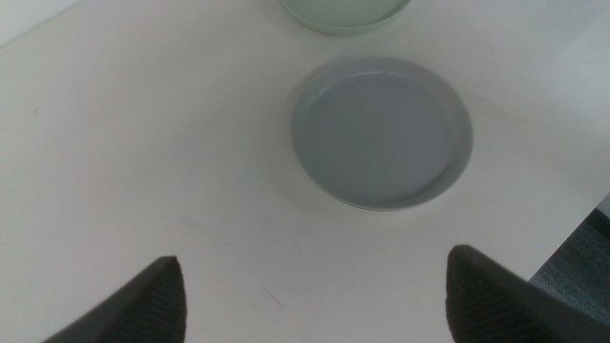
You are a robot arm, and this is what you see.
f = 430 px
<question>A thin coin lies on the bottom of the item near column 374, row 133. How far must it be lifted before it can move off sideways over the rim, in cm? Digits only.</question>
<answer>1</answer>
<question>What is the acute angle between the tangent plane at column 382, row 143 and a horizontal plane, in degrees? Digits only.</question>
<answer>1</answer>
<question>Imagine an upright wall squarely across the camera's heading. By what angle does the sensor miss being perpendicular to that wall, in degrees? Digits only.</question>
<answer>27</answer>
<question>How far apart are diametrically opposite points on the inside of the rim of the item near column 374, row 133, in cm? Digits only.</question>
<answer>17</answer>
